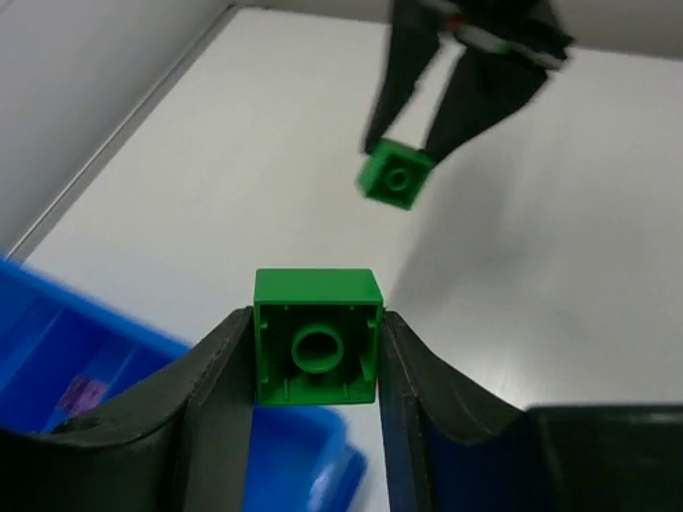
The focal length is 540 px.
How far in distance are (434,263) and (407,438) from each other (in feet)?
1.145

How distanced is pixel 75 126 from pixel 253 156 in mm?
247

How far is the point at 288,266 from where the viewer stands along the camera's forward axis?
0.457 meters

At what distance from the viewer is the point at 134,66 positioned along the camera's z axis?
67.3cm

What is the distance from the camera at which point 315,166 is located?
51.2cm

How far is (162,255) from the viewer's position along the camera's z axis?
0.498m

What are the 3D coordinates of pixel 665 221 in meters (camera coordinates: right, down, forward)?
(0.242, -0.026, 0.396)

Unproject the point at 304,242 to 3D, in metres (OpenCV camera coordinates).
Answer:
(-0.032, -0.011, 0.465)

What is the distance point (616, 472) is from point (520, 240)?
1.331ft

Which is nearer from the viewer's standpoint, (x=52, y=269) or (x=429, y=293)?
(x=429, y=293)

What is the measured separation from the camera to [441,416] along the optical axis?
2.96 inches

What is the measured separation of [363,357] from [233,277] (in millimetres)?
336

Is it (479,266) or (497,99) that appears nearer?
(497,99)

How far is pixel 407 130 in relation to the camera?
50.9cm

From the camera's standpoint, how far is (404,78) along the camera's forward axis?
0.267 meters

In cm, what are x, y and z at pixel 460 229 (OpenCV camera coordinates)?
(9.7, -2.2, 43.5)

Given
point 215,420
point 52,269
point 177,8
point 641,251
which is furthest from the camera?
point 177,8

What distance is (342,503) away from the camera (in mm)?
330

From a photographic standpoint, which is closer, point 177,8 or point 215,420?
point 215,420

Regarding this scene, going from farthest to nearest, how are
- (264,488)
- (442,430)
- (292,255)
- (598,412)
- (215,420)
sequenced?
(292,255) → (264,488) → (215,420) → (442,430) → (598,412)

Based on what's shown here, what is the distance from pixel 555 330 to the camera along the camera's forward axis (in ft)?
1.221

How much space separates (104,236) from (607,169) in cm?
46.4

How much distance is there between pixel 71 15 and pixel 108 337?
374mm
